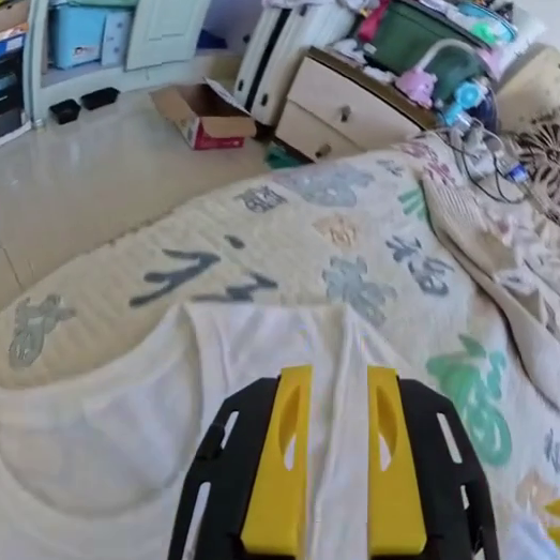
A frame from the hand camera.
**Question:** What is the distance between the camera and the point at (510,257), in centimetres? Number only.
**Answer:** 45.2

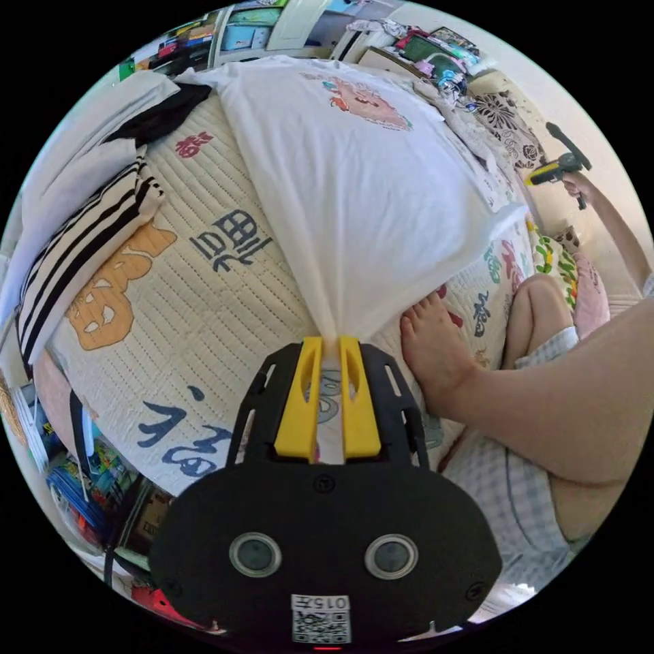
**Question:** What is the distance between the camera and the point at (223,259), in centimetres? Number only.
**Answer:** 18.3

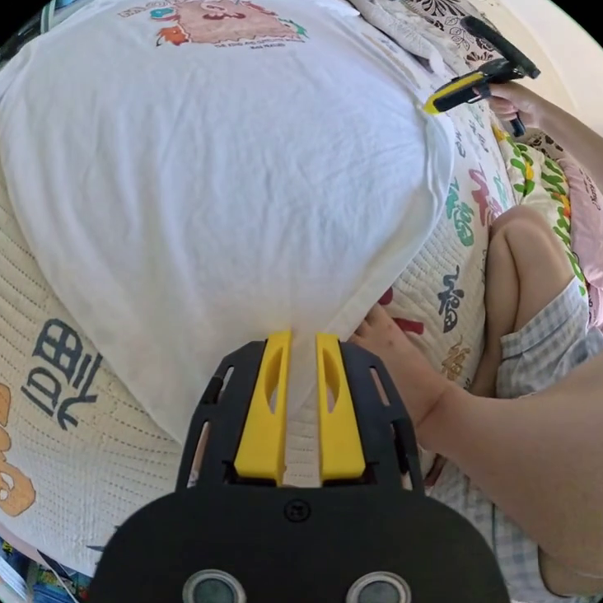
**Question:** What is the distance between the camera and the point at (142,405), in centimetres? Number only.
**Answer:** 15.0

